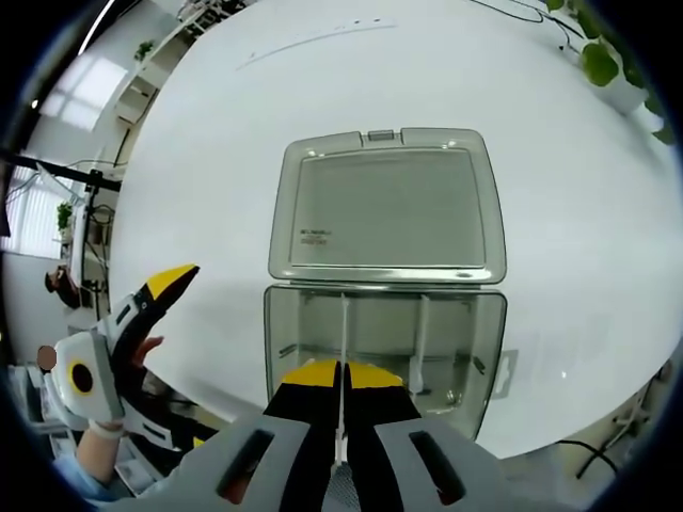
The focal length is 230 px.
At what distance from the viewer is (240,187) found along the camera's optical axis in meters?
0.23

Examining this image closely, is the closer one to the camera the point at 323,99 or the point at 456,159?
the point at 456,159

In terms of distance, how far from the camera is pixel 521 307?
0.459 ft

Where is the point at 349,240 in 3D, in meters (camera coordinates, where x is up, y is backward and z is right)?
(0.014, -0.157, 0.005)

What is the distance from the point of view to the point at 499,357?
10.4 centimetres

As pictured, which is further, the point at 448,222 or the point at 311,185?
the point at 311,185

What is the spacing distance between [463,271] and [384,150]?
0.349 feet

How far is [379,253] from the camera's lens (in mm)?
150

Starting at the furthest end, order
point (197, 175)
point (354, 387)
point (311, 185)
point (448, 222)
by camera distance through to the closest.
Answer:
point (197, 175) → point (311, 185) → point (448, 222) → point (354, 387)

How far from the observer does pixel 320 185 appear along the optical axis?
16.9cm

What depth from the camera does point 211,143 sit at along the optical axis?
25.2 cm

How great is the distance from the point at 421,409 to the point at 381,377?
0.11 meters

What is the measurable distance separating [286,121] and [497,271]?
0.25 metres

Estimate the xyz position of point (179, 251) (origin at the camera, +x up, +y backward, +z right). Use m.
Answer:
(0.014, -0.251, -0.222)

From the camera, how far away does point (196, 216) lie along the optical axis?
24.4 cm

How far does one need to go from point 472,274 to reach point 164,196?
42.3 centimetres

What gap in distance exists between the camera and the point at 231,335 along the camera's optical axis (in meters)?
0.21
